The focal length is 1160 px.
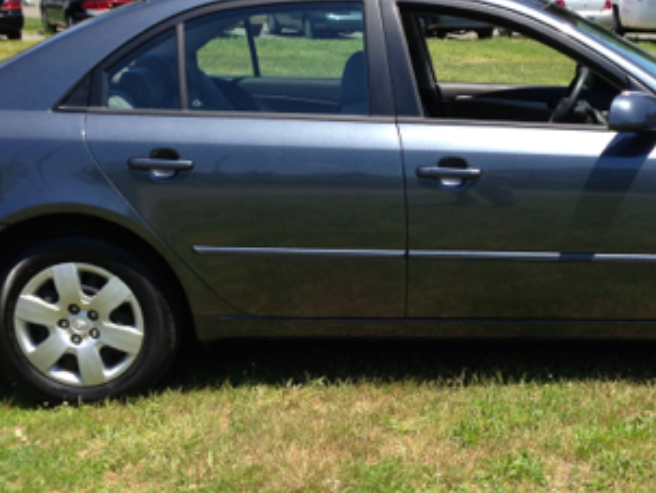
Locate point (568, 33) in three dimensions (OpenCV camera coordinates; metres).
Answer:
(0.96, -0.85, 4.62)

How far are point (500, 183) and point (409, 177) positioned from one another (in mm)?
351

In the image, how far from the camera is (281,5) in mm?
4797

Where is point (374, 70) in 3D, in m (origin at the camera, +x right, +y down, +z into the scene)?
(0.19, -0.69, 4.65)

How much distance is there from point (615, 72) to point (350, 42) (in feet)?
3.50

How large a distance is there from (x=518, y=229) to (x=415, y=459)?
988mm

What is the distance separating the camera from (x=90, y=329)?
15.6 ft

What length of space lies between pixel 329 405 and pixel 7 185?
1509 mm

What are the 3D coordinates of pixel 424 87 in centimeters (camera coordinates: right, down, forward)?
(41, -67, 495)

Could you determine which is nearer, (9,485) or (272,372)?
(9,485)

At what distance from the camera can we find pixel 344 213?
14.8ft

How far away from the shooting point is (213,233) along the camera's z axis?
4611 millimetres

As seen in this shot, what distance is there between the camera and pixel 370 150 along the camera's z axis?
4507 mm

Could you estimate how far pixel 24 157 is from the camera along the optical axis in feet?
15.4

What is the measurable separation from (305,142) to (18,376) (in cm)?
150

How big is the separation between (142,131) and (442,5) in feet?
4.22

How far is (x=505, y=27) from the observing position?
15.2 feet

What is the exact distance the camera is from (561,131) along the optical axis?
14.7 ft

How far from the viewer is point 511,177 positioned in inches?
174
